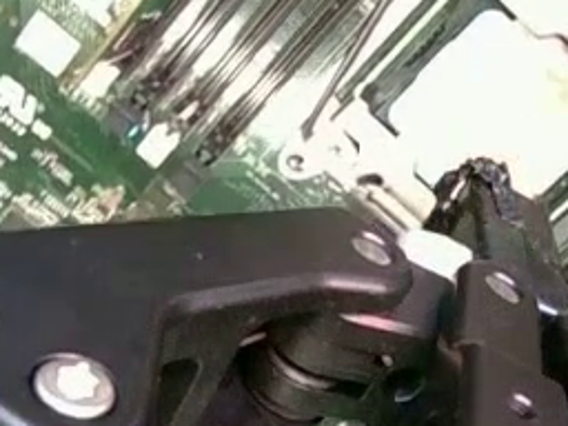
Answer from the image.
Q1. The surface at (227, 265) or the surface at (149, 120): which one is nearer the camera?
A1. surface at (227, 265)

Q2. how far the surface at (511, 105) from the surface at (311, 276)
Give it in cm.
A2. 12.7

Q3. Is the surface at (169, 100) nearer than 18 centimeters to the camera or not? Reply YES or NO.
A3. NO

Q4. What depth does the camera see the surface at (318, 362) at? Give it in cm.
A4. 11.2

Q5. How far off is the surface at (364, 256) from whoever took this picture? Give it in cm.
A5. 11.5

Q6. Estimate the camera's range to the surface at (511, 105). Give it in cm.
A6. 21.5

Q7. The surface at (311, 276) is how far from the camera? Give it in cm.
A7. 10.6

